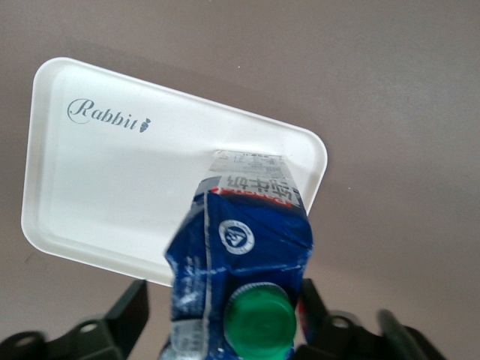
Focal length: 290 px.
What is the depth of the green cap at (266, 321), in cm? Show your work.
Physical size ≈ 3.0 cm
Edge pixels: (224, 321), (295, 321)
Size in the image = 295 - 224 = 71 px
Depth = focal length × physical size / size in the image = 290 × 3.0 / 71 = 12.3 cm
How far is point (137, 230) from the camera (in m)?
0.33
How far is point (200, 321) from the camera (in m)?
0.12
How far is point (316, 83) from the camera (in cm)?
29.0
